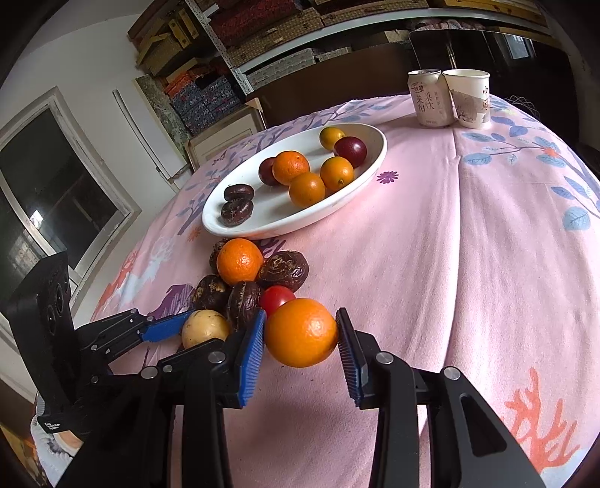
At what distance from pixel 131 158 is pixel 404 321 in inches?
63.17

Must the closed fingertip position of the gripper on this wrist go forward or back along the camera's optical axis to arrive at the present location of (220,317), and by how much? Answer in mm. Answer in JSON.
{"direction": "forward", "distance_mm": 46}

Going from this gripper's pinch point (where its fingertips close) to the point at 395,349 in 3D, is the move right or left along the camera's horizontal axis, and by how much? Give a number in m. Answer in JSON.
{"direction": "right", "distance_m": 0.054}

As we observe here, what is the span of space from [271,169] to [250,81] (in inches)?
46.12

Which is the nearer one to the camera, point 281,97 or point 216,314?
point 216,314

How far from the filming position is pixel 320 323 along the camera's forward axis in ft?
0.339

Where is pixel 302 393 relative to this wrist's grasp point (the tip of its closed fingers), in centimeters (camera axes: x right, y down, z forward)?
(-0.1, 4.8, -0.4)

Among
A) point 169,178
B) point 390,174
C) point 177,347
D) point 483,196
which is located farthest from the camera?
point 169,178

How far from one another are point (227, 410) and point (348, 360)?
0.113 meters

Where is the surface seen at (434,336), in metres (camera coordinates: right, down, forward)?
(0.077, 0.047, 0.112)

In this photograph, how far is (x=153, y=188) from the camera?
4.041ft

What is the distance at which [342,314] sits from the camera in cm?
11.0

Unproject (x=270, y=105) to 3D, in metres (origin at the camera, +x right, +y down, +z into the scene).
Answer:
(-0.170, -0.827, 1.071)

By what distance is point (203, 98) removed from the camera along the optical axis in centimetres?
117.1

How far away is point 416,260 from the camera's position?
0.153 m

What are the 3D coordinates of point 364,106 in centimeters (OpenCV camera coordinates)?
(14.4, -34.1, 43.5)

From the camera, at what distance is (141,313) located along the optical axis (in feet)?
0.894

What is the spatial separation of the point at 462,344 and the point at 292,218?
155 mm

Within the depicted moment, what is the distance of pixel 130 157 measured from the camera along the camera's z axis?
105.3cm

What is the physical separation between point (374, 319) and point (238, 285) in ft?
0.323

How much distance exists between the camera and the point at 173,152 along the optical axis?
132.0cm

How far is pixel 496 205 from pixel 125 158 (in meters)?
1.636

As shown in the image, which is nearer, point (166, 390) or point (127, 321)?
point (166, 390)

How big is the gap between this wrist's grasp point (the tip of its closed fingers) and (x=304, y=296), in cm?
5.0

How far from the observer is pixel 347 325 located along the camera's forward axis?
10.0cm

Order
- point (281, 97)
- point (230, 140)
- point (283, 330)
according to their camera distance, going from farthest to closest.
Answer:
1. point (230, 140)
2. point (281, 97)
3. point (283, 330)
